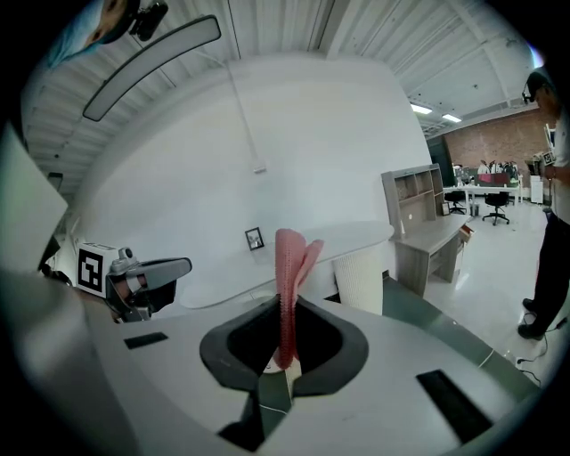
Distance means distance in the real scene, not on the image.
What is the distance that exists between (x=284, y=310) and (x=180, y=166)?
1307mm

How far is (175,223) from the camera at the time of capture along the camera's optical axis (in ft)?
3.087

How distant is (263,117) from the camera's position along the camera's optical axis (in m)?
0.886

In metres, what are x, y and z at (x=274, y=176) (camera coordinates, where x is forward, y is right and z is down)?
(0.966, -0.090, -0.383)

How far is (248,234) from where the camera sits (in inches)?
39.38

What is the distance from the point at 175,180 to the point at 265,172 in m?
0.764

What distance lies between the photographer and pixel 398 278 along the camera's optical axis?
3.709ft

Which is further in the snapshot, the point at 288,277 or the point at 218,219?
the point at 218,219

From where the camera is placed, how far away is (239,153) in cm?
91.6

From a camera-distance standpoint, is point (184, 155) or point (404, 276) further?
point (404, 276)

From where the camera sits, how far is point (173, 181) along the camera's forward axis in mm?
891

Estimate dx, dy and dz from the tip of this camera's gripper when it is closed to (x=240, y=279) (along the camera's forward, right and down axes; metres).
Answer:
(0.477, -0.206, 0.184)

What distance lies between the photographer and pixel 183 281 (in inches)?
39.89

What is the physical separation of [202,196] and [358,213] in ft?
4.182

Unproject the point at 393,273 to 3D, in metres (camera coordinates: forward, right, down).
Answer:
(1.182, 1.141, 0.493)

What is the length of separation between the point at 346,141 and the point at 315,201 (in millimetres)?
604

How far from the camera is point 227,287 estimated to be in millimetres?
536

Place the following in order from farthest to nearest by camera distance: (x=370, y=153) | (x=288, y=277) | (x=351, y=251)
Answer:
(x=370, y=153)
(x=351, y=251)
(x=288, y=277)

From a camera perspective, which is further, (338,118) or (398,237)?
(398,237)

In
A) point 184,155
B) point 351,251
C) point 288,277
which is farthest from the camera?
point 184,155

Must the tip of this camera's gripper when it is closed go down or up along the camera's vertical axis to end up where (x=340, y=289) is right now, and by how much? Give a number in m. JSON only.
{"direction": "down", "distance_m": 0.334}

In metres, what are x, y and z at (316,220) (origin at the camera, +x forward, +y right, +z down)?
(1.034, 0.233, -0.059)

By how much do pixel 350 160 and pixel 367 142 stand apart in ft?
0.934

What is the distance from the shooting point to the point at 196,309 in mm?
420

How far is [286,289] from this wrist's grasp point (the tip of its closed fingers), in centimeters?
1.4

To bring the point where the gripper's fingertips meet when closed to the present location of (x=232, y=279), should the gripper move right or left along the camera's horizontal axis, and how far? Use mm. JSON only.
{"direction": "left", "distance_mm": 262}

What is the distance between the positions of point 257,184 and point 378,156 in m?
1.111
